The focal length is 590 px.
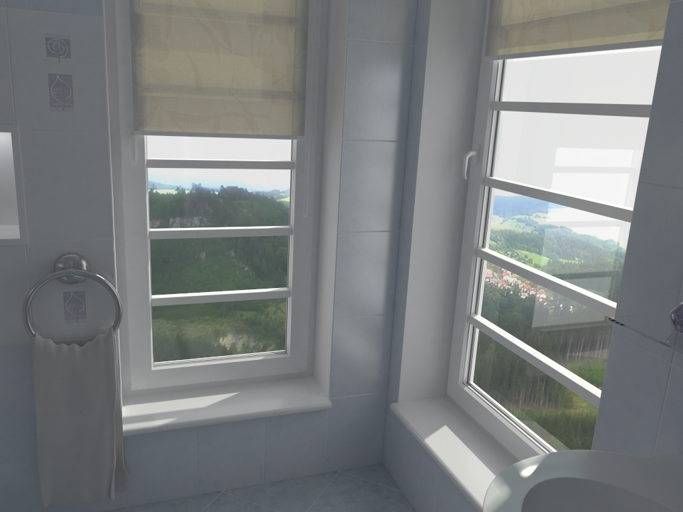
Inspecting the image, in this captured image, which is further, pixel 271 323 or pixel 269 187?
pixel 271 323

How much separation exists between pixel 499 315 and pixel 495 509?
1.13 metres

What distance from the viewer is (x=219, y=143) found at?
2.13 meters

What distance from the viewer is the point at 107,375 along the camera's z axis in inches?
75.6

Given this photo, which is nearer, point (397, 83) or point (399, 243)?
point (397, 83)

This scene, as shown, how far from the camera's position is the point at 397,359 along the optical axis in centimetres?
230

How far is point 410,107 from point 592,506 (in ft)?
4.80

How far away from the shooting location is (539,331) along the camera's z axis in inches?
71.7

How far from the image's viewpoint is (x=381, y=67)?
205 centimetres

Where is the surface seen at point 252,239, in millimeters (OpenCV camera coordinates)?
(-340, -65, 2261)

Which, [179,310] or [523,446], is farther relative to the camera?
[179,310]

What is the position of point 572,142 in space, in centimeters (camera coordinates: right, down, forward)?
(65, -32, 166)

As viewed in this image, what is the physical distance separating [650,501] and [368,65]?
5.10 feet

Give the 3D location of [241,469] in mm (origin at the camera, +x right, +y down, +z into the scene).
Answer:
(-382, 815, 2264)

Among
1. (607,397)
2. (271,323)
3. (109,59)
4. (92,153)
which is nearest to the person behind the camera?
(607,397)

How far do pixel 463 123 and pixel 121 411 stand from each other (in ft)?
5.15

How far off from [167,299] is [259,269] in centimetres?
36

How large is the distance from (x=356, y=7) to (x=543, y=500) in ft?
5.24

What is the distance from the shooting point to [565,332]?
171 centimetres

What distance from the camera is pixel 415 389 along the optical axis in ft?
7.63

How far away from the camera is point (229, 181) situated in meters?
2.18

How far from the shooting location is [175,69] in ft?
6.52

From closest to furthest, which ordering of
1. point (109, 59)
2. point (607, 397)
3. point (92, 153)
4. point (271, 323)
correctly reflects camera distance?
point (607, 397) < point (92, 153) < point (109, 59) < point (271, 323)
